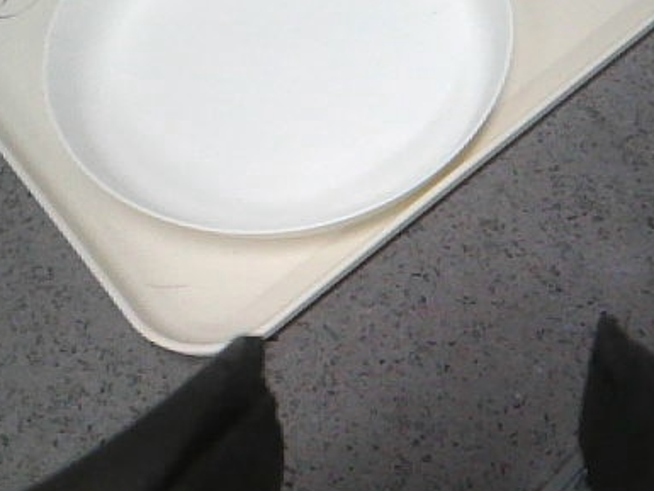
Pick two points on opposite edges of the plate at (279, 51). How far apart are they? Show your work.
Real size ≈ 18.3 cm
Opposite edges: (46, 50), (510, 50)
Apparent size = 510 − 46 = 464 px
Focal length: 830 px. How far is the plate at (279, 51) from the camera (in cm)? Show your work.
Distance = focal length × real size ÷ apparent size = 830 × 18.3 ÷ 464 = 32.7 cm
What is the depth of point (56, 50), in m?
0.333
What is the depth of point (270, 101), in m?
0.336
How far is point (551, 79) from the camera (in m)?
0.338
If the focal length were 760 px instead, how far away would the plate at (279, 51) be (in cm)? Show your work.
Distance = focal length × real size ÷ apparent size = 760 × 18.3 ÷ 464 = 30.0 cm
